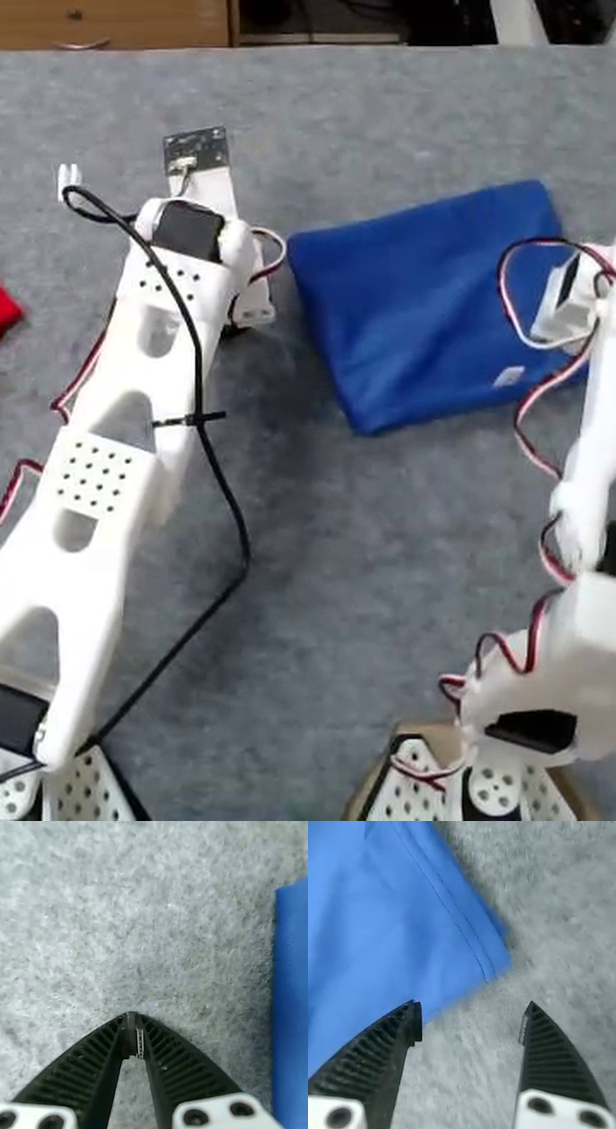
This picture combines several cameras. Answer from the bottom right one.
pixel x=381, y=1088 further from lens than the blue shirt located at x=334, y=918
Nope

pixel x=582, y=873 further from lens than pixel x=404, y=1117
Nope

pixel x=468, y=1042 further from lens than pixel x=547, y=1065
Yep

